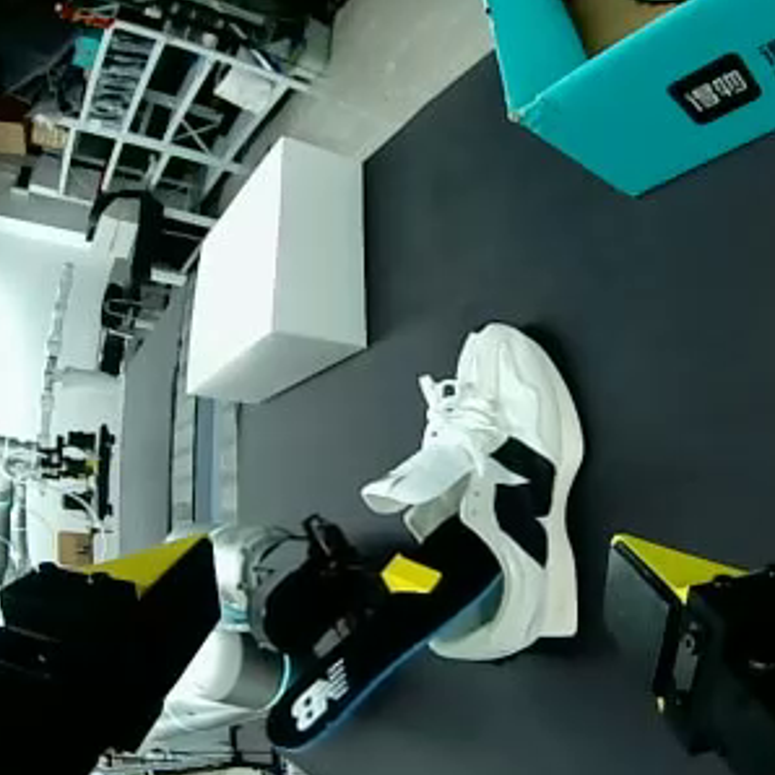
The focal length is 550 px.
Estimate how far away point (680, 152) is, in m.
0.37
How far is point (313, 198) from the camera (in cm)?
73.7
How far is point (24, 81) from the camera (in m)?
2.58
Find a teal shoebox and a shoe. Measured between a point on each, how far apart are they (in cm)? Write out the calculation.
Teal shoebox: pixel (724, 71), depth ~ 27.9 cm
Shoe: pixel (498, 459), depth ~ 42.0 cm
Offset in the image plane ~ 29.8 cm
Depth offset = 42.0 - 27.9 = 14.1 cm
Distance = sqrt(offset in the image plane**2 + depth offset**2) = sqrt(29.8**2 + 14.1**2) = 33.0 cm
